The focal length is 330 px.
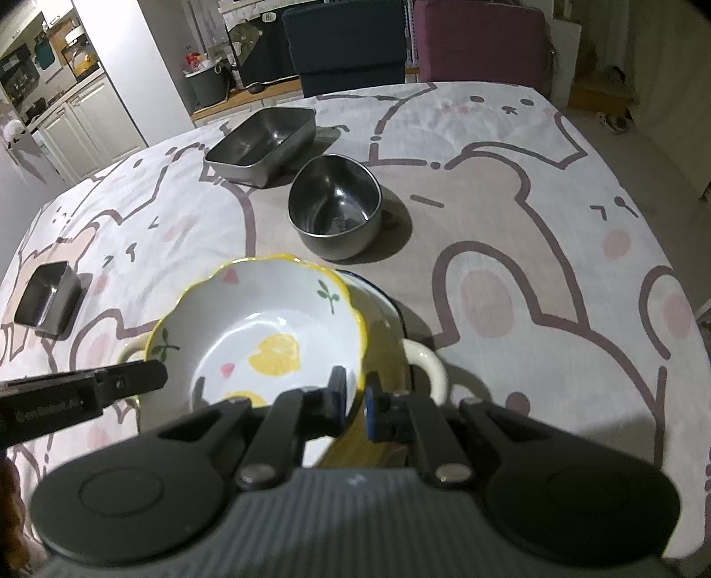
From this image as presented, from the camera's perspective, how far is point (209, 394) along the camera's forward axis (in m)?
0.187

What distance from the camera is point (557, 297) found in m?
0.245

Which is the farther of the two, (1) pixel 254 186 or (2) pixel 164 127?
(2) pixel 164 127

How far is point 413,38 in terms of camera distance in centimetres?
142.4

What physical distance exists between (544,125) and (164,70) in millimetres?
2146

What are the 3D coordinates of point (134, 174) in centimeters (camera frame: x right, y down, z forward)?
(-41.0, -23.6, 47.6)

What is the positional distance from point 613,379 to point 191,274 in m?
0.410

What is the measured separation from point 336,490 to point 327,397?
0.053m

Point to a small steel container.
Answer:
[47, 300]

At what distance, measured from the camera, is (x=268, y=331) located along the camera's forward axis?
0.197 meters

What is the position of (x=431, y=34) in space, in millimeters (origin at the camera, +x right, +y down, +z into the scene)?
(374, -1341, 1214)

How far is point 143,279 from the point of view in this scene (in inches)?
13.07

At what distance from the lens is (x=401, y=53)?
857 millimetres

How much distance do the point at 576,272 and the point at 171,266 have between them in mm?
420

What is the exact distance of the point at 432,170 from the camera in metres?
0.345

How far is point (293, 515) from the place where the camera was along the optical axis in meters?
0.045

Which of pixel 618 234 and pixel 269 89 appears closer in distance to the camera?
pixel 618 234

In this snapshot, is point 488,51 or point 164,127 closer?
point 488,51
